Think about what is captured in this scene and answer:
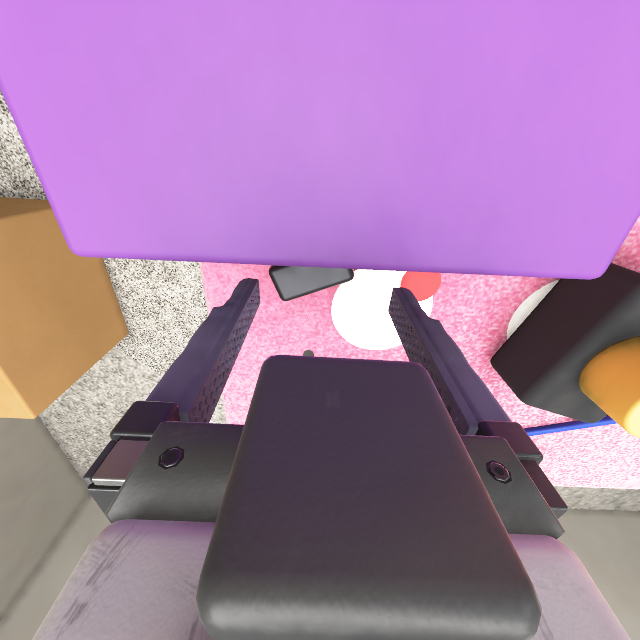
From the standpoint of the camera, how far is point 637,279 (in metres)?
0.176

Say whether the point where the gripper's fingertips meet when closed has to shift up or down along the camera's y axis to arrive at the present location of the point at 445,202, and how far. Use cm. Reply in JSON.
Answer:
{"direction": "up", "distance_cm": 1.9}

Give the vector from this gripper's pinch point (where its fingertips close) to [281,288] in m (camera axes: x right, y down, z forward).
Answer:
(-0.032, -0.008, 0.034)

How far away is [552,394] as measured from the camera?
0.216 m

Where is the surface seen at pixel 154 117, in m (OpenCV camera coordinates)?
(-0.042, -0.052, 0.069)

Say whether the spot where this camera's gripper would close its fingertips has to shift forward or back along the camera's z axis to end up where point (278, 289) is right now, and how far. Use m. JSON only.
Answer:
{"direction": "forward", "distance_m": 0.035}

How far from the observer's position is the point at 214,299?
24.0 cm

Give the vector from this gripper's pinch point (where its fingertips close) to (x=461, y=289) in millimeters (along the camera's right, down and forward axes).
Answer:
(119, -11, 67)

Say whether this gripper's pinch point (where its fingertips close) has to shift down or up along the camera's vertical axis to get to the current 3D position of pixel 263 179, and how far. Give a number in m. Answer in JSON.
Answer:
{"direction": "up", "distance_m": 0.024}

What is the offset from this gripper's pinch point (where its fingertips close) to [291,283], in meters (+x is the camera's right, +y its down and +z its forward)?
(-0.024, -0.012, 0.032)

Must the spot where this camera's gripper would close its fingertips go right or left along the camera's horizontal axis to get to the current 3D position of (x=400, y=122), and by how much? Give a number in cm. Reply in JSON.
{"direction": "right", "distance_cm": 1.7}

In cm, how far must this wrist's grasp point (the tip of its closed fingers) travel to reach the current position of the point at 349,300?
7.4

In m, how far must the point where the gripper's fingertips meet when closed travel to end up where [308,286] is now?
0.037

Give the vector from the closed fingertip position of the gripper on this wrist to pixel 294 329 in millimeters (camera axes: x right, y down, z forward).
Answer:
(-27, 24, 88)

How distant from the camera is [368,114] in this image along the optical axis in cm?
6.9

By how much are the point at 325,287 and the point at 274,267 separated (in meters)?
0.040

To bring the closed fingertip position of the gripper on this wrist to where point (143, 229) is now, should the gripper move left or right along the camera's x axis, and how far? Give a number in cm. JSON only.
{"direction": "left", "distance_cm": 5.8}

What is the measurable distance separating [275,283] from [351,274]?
0.056 m

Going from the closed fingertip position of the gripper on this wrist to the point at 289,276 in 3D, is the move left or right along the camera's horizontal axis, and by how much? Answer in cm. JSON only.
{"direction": "left", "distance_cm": 2.6}

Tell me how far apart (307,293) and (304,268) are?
2.0 cm
